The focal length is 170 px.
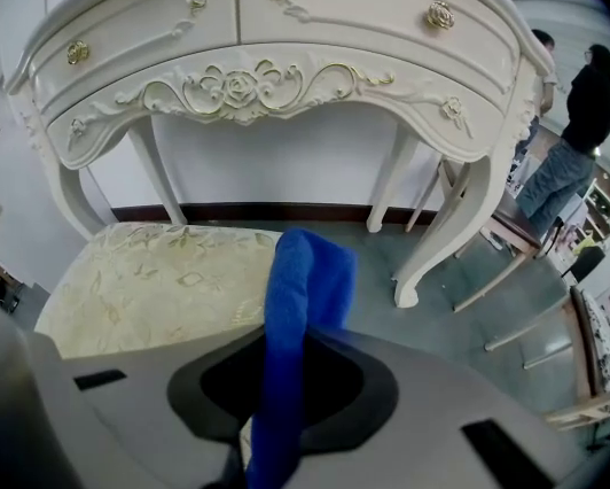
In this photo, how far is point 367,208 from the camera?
2.630 ft

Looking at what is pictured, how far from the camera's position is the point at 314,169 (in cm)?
65.2

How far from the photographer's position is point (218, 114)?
0.498ft

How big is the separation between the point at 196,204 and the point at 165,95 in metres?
0.685

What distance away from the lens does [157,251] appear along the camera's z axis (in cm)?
14.1

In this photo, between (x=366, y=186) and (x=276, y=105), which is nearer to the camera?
(x=276, y=105)

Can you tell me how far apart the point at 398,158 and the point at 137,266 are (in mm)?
712

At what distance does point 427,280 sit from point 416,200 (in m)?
0.398

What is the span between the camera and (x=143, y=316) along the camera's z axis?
98mm

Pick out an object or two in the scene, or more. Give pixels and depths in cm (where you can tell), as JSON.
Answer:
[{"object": "cloth", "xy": [304, 319]}, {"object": "seat", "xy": [157, 282], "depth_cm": 11.9}]

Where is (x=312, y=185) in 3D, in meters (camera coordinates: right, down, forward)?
(0.034, -0.249, 0.707)

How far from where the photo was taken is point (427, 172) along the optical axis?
681 mm

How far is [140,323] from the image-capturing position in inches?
3.68

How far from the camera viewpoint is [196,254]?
0.146 meters

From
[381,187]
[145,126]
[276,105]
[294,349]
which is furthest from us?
[381,187]

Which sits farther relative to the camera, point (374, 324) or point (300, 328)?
point (374, 324)

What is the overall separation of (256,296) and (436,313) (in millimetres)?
753

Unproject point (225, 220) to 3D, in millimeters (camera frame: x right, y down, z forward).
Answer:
(-390, -115, 786)
